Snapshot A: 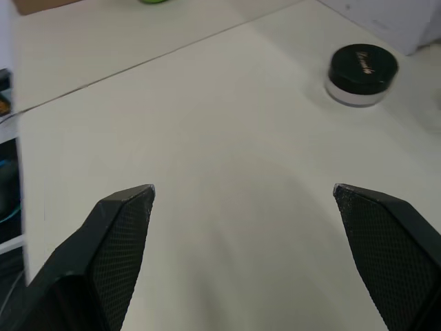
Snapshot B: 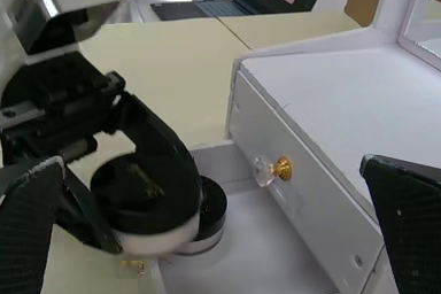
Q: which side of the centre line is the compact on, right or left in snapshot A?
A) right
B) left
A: A)
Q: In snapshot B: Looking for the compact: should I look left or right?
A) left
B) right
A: A)
